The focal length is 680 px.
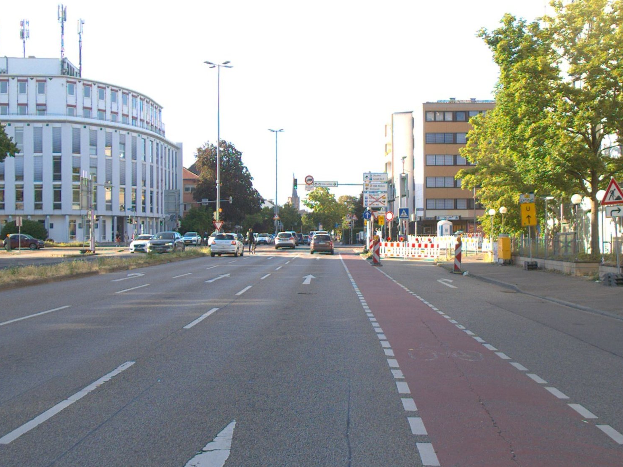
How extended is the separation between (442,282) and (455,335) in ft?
41.1

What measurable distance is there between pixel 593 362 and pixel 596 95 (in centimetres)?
1879

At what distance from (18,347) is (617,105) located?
20989mm

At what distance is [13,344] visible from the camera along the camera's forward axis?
30.3 feet

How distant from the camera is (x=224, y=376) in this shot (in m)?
7.31

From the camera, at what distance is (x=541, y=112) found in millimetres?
25118

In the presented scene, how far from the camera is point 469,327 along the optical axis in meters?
11.4

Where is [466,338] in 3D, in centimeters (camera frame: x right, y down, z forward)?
(229, 149, 1004)

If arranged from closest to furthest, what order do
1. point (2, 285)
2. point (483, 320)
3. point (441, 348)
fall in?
point (441, 348) → point (483, 320) → point (2, 285)

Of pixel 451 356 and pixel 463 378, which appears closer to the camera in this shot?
pixel 463 378

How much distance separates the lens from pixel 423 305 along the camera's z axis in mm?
14787

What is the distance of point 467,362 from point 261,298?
8283mm

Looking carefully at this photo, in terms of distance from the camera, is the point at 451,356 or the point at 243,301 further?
the point at 243,301

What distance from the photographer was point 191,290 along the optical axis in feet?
59.7

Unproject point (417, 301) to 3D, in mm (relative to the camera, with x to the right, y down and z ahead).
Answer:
(2449, 1500, 15724)

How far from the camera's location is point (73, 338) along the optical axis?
974cm

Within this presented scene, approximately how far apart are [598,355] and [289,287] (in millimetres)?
11325

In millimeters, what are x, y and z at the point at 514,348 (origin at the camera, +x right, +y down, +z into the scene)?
(2764, 1500, 9244)

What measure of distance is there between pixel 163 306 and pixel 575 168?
57.8 feet

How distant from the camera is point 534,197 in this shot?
1307 inches

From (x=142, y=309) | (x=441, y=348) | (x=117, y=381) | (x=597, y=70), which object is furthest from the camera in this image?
(x=597, y=70)

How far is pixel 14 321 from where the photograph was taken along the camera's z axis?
462 inches

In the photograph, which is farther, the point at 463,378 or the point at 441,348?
the point at 441,348
